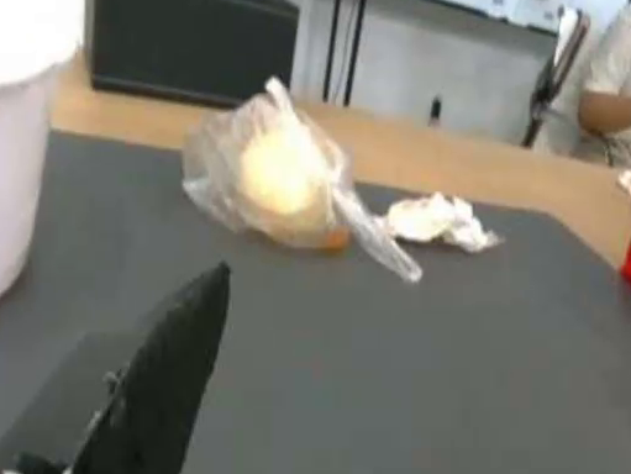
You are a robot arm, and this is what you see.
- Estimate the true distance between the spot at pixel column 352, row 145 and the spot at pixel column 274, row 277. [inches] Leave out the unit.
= 12.8
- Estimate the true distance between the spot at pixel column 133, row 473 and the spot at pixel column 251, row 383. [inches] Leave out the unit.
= 8.1
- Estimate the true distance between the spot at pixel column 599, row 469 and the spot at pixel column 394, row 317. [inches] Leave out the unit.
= 5.6
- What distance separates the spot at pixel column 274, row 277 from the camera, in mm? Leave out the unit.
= 387
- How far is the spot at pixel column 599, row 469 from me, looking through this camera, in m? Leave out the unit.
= 0.291
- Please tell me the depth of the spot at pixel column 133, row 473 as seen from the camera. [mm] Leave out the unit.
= 92
